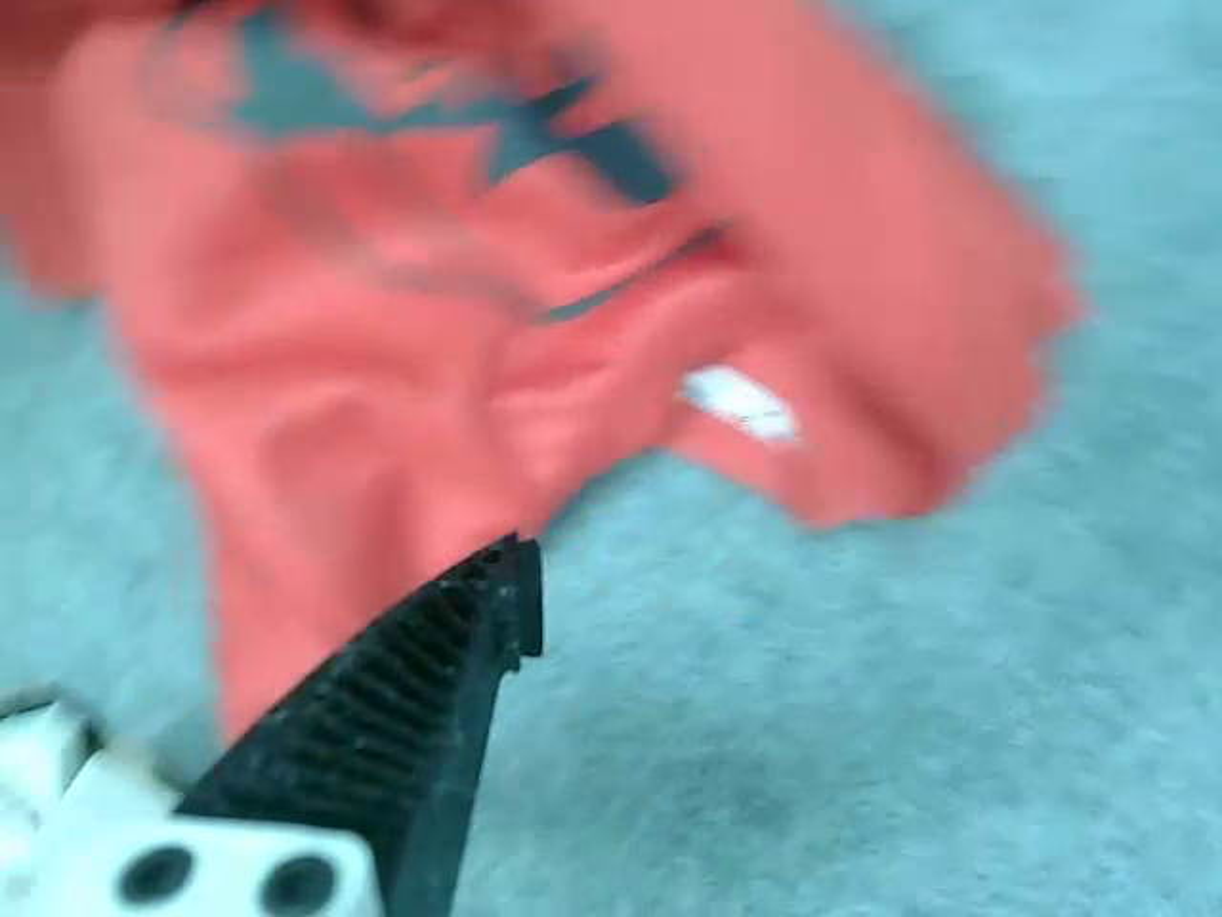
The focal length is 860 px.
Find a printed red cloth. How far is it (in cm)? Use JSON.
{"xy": [480, 325], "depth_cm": 22.3}
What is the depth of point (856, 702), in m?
0.277
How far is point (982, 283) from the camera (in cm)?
22.8
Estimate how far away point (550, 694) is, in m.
0.271
